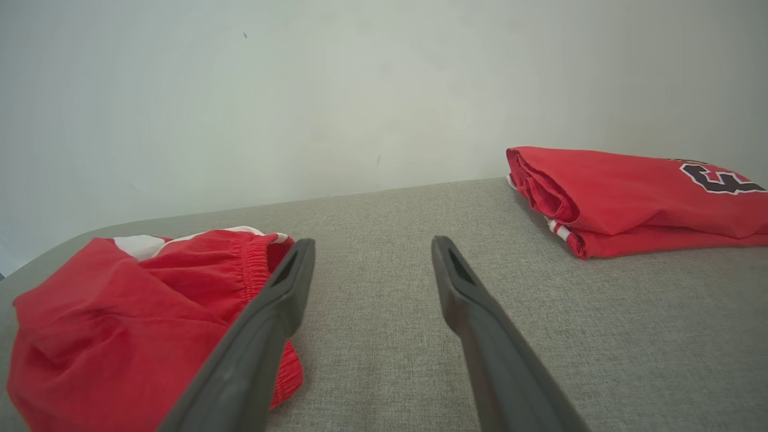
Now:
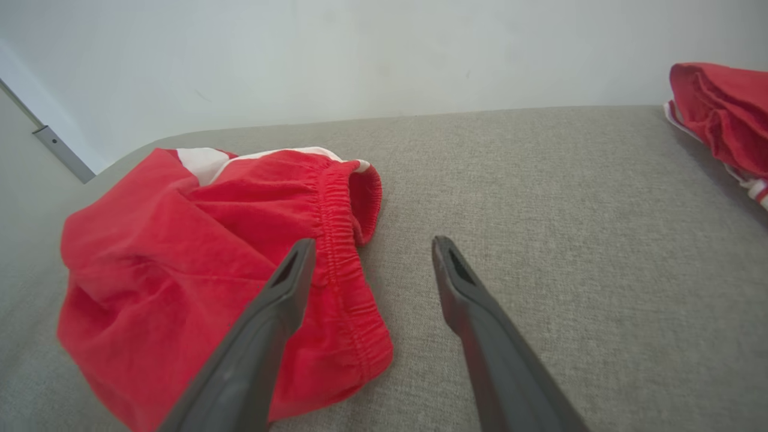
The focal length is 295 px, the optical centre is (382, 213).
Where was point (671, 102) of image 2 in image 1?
[510, 174]
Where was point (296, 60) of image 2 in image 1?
[230, 155]
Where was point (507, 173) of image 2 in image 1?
[399, 234]
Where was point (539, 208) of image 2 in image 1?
[419, 257]
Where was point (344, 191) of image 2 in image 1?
[262, 255]
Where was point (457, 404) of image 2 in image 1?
[356, 407]
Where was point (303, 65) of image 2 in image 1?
[236, 158]
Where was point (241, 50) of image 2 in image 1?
[177, 147]
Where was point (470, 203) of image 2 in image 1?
[371, 259]
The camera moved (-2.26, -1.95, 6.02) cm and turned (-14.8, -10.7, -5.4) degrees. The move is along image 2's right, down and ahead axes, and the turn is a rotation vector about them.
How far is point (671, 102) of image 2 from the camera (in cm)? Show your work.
Same point in image 1: (510, 174)
Lens distortion: too large to triangulate
Depth by eye ≈ 24.2 cm
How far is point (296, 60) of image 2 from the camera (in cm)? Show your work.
Same point in image 1: (230, 155)
Lens distortion: small
With the camera's turn undone = (230, 155) rotated by (14.8, 10.7, 5.4) degrees = (294, 65)
Parallax in y = 65 − 60 = 5 px, too small to triangulate
Depth by eye ≈ 51.2 cm
